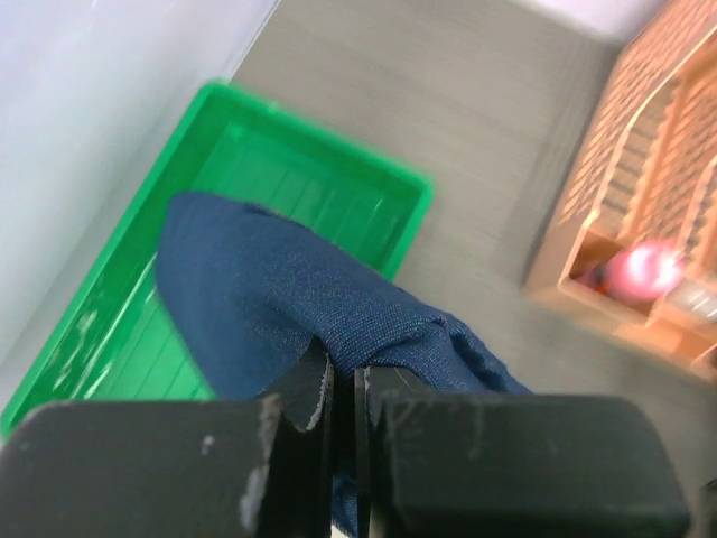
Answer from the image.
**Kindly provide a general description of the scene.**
A dark gripper holds a piece of navy fabric above a grey surface. A green tray lies beneath part of the fabric, beside a pale whitish area on the left. On the right, an orange-tan basket contains a few small items, including a pink one.

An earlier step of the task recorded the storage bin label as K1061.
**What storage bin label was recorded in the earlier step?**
K1061

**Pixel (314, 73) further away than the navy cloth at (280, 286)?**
Yep

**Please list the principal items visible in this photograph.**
Gripper, fabric, tray, and basket with small items

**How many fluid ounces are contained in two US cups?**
Two US cups contain 16 US fluid ounces.

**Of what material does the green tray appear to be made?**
The green tray appears to be made of plastic.

